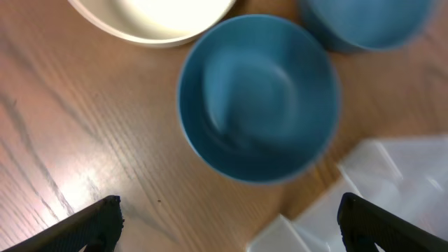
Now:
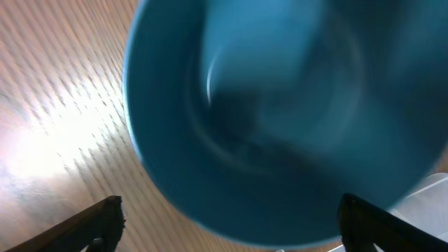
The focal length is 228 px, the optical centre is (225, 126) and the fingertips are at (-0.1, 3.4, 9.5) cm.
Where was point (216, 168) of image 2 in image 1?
[224, 156]
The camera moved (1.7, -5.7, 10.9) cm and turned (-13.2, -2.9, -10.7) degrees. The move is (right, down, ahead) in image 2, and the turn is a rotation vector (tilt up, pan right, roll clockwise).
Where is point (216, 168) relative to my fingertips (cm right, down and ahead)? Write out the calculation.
Match in image 1: (224, 156)
Lens distortion: small
With the camera's turn undone = (224, 156) rotated by (13.2, 2.9, 10.7) degrees = (235, 104)
Parallax in y = 104 - 168 = -64 px
Pixels from centre = 104 - 126 = -22 px
Depth = (focal length * move down - pixels from centre * move ahead) / parallax = (228 * (-5.7) - (-22) * 10.9) / (-64) = (-1299.6 - (-239.8)) / (-64) = -1059.8 / (-64) = 16.6 cm
Right of the camera = (x - centre x) * depth / focal length = (216 - 225) * 16.6 / 228 = -0.7 cm
Down from the camera = (y - centre y) * depth / focal length = (168 - 126) * 16.6 / 228 = 3.1 cm
Offset = (right, down, depth) - fingertips = (-0.7, 3.1, 16.6) - (-0.1, 3.4, 9.5) = (-0.6, -0.3, 7.1) cm
Is that point where the fingertips would close? no
